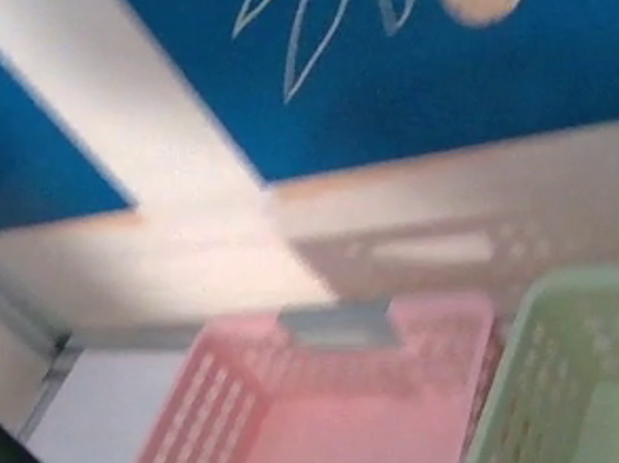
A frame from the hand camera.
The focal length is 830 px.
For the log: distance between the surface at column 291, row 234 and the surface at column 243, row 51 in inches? 6.0
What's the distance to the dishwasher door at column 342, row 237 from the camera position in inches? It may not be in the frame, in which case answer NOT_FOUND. NOT_FOUND
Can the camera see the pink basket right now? yes
